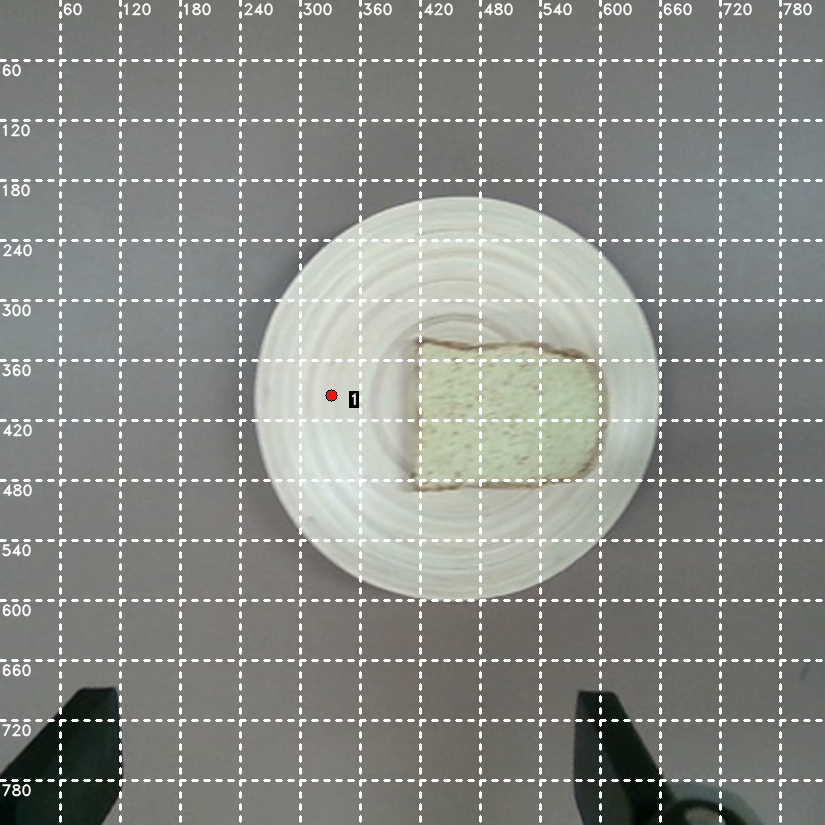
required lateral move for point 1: left
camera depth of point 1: 598mm
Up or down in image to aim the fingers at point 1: up
